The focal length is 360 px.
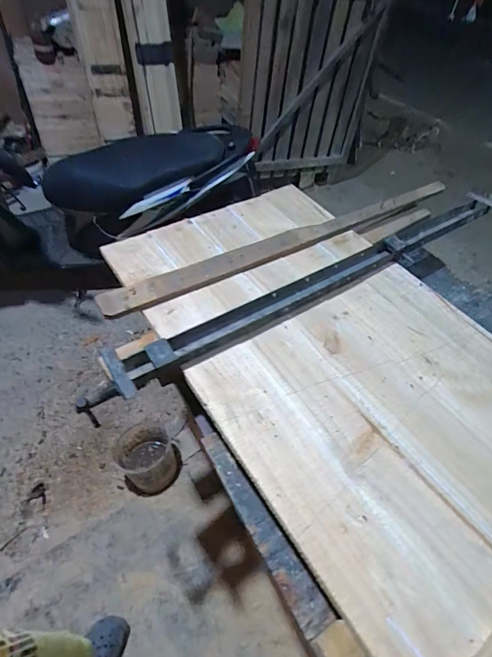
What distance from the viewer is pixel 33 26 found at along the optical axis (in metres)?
2.089

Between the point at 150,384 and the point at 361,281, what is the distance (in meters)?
1.041

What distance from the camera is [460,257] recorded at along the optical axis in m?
2.158

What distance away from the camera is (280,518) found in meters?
0.543

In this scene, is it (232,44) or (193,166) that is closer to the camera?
(193,166)

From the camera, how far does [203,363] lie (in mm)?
703

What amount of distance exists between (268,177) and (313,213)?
1.626 m

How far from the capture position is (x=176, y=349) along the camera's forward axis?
730mm

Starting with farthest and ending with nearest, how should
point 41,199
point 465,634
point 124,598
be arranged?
point 41,199
point 124,598
point 465,634

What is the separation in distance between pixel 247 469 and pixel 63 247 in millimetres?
1722

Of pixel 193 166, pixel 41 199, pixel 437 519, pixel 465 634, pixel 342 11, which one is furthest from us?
pixel 342 11

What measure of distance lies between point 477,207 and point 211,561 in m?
1.385

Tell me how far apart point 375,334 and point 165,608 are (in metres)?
1.075

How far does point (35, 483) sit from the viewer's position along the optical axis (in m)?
1.334

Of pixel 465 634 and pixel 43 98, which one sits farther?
pixel 43 98

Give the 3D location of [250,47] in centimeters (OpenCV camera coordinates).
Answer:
(2.5, -162.4, 210.0)

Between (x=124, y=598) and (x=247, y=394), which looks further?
(x=124, y=598)

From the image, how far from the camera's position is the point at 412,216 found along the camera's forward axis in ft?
3.599

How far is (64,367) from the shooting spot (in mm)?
1686

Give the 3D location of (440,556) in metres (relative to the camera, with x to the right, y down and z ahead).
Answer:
(0.280, 0.328, 0.523)

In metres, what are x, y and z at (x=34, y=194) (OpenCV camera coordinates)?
(-1.064, -0.673, 1.825)

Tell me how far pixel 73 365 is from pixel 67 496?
0.582 m

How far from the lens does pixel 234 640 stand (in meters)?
1.088
